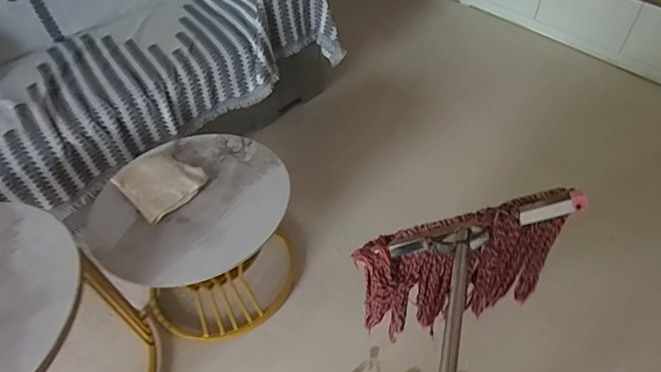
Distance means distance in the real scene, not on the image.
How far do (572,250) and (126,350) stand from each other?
1367mm

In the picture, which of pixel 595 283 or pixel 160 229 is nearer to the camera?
pixel 160 229

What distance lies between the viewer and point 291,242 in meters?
1.485

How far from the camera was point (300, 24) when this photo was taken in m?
1.635

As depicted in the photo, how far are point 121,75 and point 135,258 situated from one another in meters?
0.732

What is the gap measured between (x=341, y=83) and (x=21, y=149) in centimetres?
114.8

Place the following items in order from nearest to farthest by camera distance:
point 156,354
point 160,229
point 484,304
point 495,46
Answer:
point 484,304
point 160,229
point 156,354
point 495,46

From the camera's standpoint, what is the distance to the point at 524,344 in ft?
3.697

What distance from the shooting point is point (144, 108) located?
56.57 inches

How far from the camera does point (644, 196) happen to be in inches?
62.54

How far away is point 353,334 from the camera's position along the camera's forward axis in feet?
4.090

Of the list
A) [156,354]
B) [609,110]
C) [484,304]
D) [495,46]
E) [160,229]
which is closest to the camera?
[484,304]

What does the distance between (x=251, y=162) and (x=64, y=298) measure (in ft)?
1.697

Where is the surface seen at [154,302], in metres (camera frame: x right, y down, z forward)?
(-0.512, 0.341, 1.367)

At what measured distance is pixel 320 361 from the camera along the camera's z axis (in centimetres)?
122.6

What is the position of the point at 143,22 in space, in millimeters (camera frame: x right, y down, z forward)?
(-704, -620, 1758)

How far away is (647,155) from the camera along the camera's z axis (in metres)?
1.627

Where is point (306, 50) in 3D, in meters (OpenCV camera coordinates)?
(-0.088, -0.520, 1.732)

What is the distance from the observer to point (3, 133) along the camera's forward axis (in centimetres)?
137.6

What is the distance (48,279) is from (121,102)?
0.653 m

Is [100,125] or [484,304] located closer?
[484,304]

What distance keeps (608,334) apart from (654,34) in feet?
4.445
